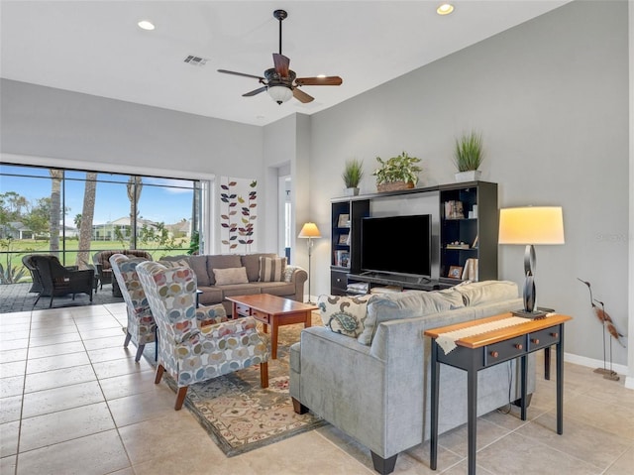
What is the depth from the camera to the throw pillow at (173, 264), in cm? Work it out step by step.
Opposite edges: (159, 263), (188, 263)
Actual span parallel to the image plane ~ 21.4 cm
Apparent span = 188 - 159 = 29 px
Focal length ~ 380 px
Distance = focal length * actual span / apparent span = 380 * 21.4 / 29 = 280.4 cm
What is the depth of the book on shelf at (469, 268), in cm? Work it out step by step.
Opposite edges: (469, 258), (469, 281)
Actual span parallel to the image plane ~ 27.0 cm
Apparent span = 281 - 258 = 23 px
Distance = focal length * actual span / apparent span = 380 * 27.0 / 23 = 446.1 cm
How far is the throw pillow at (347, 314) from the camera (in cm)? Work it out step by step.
Opposite edges: (317, 304), (367, 304)
Actual span parallel to the image plane ~ 31.0 cm
Apparent span = 367 - 317 = 50 px
Distance = focal length * actual span / apparent span = 380 * 31.0 / 50 = 235.6 cm
